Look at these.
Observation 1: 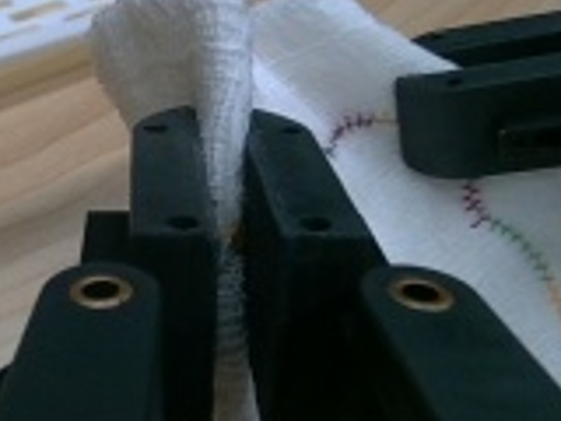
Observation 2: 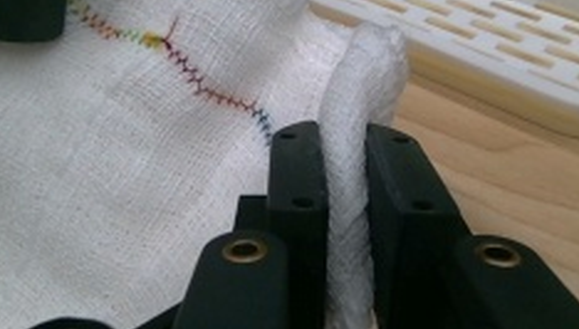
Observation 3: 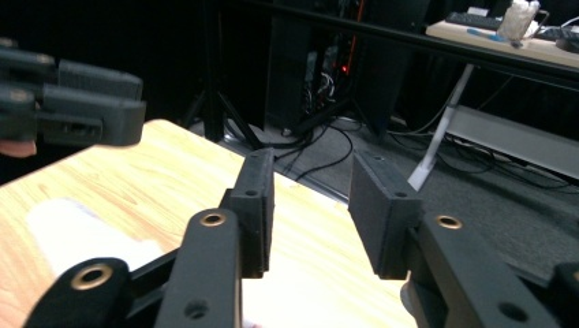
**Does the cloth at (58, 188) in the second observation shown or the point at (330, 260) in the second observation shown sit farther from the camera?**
cloth at (58, 188) in the second observation shown

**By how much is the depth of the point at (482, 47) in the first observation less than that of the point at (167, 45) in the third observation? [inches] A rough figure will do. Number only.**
39

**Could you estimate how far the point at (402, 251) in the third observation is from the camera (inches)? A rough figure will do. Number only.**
3

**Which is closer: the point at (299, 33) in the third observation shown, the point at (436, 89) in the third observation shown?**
point at (299, 33) in the third observation shown

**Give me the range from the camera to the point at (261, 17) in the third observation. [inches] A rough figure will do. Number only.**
48

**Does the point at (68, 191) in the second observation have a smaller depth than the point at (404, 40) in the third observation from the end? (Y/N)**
Y.

